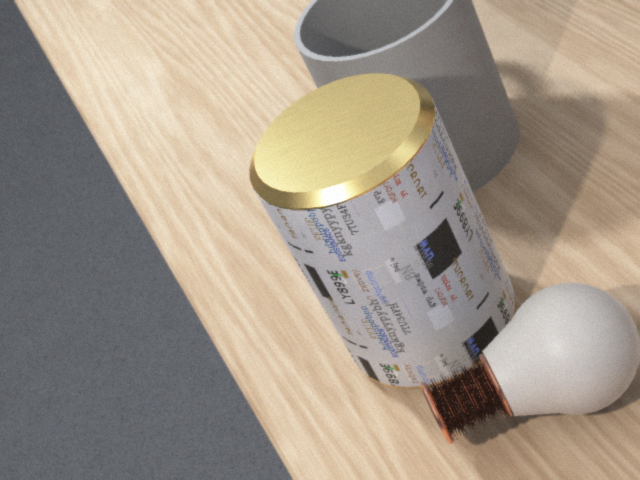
Operator: Determine whether the spot at pixel [460, 319] is located at a distance greater than 81 cm from the camera. Answer yes or no.
Robot: No
Operator: What is the depth value of the can at pixel [384, 227] in centimetres?
Robot: Approx. 40.6 cm
Operator: Does the bulb at pixel [545, 361] fall at a range of less than 20 cm from the camera? Answer yes or no.
Robot: No
Operator: Is the spot at pixel [371, 357] farther from the camera than the spot at pixel [176, 109], or is it the other way around?
Robot: The spot at pixel [176, 109]
Operator: As seen in the photo, which lies farther from the camera: the spot at pixel [297, 70] or the spot at pixel [231, 366]?
Robot: The spot at pixel [297, 70]
Operator: between the spot at pixel [412, 39] and the spot at pixel [500, 51] which is further from camera
Robot: The spot at pixel [500, 51]
Operator: How much distance lies between the bulb at pixel [545, 361] and the can at pixel [384, 227], point to point in centimetres?
Robot: Approx. 7.3 cm
Operator: Measure the straight-line distance from the spot at pixel [231, 366] to the spot at pixel [297, 70]. In centimetres, please.
Robot: Approx. 23.2 cm
